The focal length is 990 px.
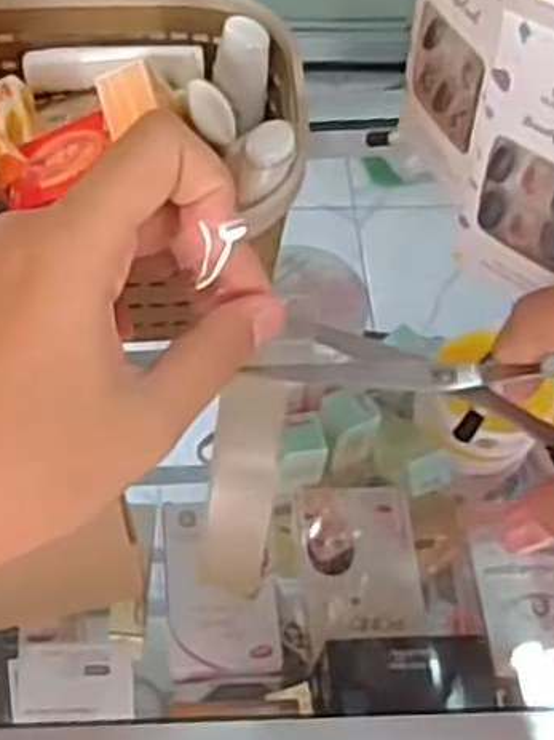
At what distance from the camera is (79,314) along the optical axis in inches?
9.74

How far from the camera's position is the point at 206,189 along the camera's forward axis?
0.27m

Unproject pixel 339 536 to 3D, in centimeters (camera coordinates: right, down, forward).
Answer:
(3.8, 10.9, 66.3)

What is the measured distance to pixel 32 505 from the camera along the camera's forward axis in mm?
249

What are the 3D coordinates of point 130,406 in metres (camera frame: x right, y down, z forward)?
(-0.040, 0.010, 0.263)

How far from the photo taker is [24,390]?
242 millimetres

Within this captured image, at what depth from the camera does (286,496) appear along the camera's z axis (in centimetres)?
67.7

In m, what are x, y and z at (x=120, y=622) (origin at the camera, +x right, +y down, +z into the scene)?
(-0.138, 0.220, 0.851)

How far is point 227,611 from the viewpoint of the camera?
634 millimetres

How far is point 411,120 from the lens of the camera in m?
0.46

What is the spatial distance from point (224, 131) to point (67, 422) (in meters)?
0.26

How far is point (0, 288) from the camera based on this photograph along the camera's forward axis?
25.0 centimetres

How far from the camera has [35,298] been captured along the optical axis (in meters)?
0.24
